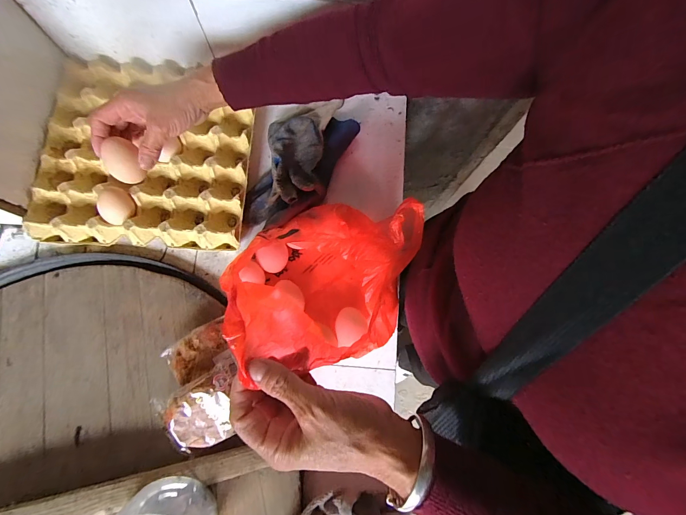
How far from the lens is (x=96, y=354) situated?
0.416m

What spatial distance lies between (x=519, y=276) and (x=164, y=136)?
38.5 cm

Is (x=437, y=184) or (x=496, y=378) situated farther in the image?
(x=437, y=184)

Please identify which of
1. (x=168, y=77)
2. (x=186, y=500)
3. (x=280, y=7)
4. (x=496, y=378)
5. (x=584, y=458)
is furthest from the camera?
(x=168, y=77)

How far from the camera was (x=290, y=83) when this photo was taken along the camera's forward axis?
0.363 metres

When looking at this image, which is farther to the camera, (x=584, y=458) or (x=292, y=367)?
(x=292, y=367)

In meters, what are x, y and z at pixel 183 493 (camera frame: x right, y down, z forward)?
(-0.183, 0.271, 0.360)

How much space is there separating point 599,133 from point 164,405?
18.10 inches

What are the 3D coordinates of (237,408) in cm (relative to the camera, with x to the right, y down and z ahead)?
(-7.3, 10.4, 21.6)

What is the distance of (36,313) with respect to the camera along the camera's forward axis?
437 mm

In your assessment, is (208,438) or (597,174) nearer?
(597,174)

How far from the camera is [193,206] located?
17.76 inches

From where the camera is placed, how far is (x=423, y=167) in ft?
2.491

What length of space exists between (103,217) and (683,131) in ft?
1.802

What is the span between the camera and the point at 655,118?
134 mm

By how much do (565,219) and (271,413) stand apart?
233mm

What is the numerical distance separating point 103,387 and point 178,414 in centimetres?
13.3

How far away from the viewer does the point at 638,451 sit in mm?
153

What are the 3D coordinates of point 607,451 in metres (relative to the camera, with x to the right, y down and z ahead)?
(0.141, 0.103, 0.166)

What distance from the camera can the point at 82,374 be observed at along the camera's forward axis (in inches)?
16.13

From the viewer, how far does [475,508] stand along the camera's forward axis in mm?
199

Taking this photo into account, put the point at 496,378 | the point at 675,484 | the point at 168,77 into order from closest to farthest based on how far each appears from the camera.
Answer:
1. the point at 675,484
2. the point at 496,378
3. the point at 168,77

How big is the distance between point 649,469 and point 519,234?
0.129 meters
